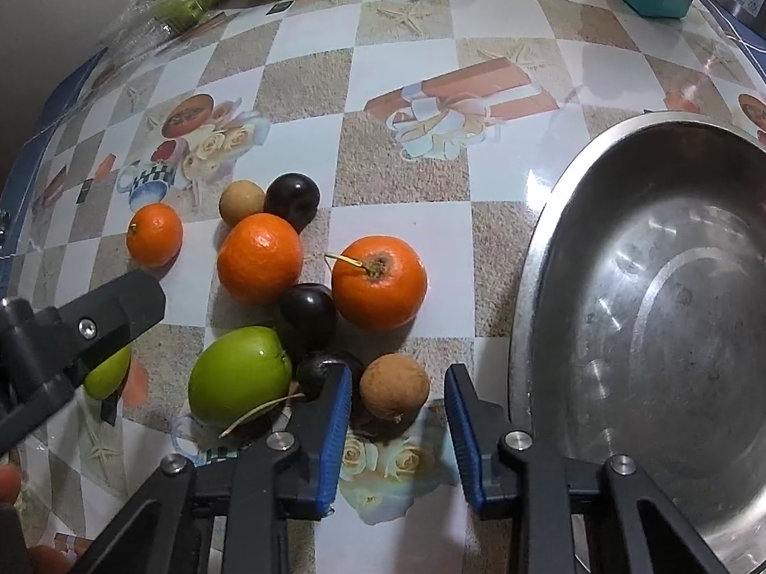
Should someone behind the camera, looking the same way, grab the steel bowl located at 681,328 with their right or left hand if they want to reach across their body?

left

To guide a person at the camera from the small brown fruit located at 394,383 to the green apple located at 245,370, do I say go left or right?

left

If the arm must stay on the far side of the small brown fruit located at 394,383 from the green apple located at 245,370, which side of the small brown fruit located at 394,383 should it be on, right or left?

right

